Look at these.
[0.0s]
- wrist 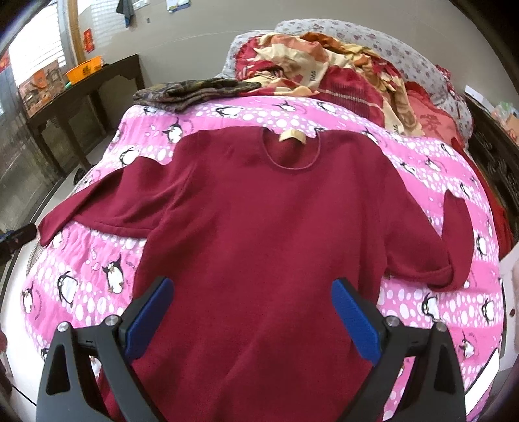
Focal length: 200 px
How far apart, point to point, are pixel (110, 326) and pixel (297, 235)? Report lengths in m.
0.211 m
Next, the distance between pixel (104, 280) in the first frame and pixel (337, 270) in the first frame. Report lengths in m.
0.305 m
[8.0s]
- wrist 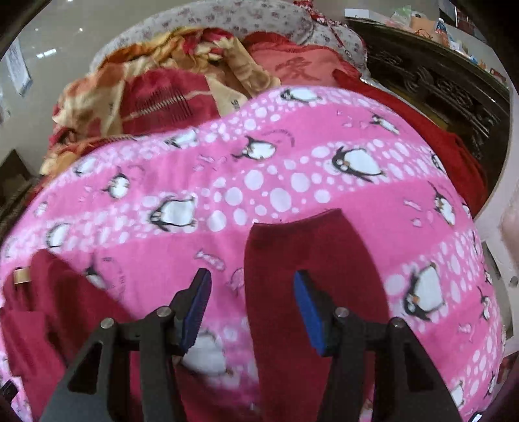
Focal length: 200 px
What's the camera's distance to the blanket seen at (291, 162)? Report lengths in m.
0.186 m
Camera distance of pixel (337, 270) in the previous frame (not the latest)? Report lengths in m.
0.183 m
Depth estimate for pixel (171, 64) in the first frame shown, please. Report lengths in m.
1.071 m
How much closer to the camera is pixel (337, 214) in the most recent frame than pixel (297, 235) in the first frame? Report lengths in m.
0.089 m
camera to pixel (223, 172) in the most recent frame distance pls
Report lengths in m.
0.208 m
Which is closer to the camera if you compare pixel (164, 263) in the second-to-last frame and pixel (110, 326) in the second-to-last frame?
pixel (110, 326) in the second-to-last frame
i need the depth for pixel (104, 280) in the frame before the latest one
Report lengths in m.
0.221 m
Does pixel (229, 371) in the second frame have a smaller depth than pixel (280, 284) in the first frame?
yes
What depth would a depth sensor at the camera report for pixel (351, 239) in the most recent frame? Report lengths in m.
0.135 m
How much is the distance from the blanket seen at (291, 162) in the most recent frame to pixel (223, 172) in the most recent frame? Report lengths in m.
0.074 m
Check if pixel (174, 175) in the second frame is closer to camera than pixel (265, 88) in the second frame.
yes
